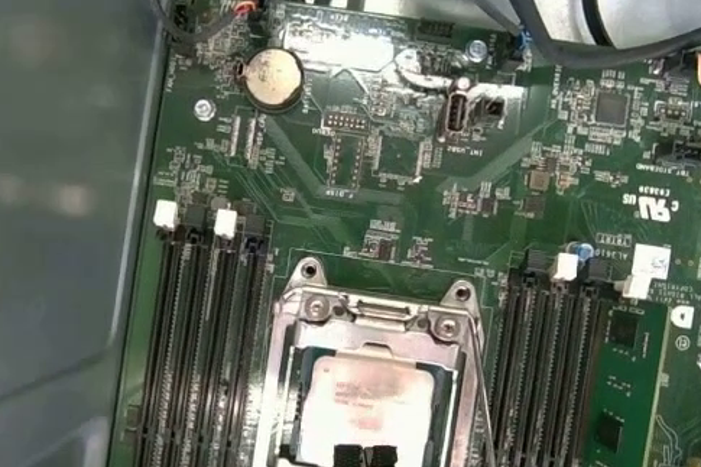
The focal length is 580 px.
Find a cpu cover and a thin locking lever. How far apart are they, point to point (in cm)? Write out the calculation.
Cpu cover: pixel (372, 318), depth ≈ 20.1 cm
Thin locking lever: pixel (487, 402), depth ≈ 20.4 cm
Difference across the image ≈ 5.1 cm
Depth difference = 20.4 - 20.1 = 0.3 cm
Total distance = √(difference across the image² + depth difference²) = √(5.1² + 0.3²) = 5.1 cm
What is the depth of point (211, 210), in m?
0.195
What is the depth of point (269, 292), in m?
0.207
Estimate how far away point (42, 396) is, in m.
0.158
